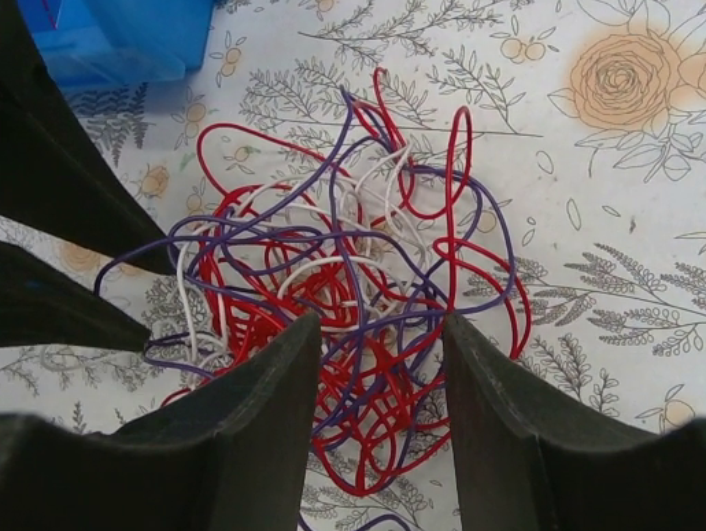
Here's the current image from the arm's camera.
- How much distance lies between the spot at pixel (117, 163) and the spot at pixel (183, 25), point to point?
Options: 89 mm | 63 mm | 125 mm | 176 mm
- 89 mm
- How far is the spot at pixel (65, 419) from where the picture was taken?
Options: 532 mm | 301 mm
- 301 mm
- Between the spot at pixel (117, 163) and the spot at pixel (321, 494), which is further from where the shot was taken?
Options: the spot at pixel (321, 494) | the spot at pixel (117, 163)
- the spot at pixel (117, 163)
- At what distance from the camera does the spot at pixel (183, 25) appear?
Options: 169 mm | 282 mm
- 282 mm
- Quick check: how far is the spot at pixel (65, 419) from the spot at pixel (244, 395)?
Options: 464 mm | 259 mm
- 259 mm
